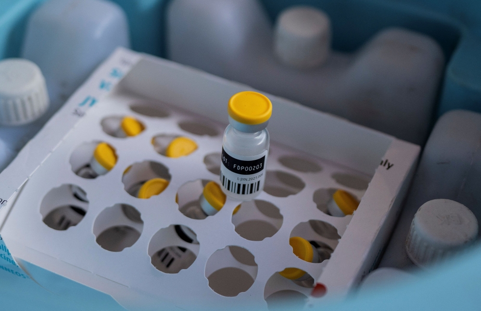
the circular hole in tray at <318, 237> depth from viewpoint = 27.0 cm.
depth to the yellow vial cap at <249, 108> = 24.4 cm.
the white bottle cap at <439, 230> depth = 23.7 cm.
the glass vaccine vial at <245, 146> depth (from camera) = 24.9 cm.
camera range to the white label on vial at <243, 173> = 25.4 cm.
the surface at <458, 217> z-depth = 24.1 cm.
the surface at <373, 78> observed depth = 32.0 cm.
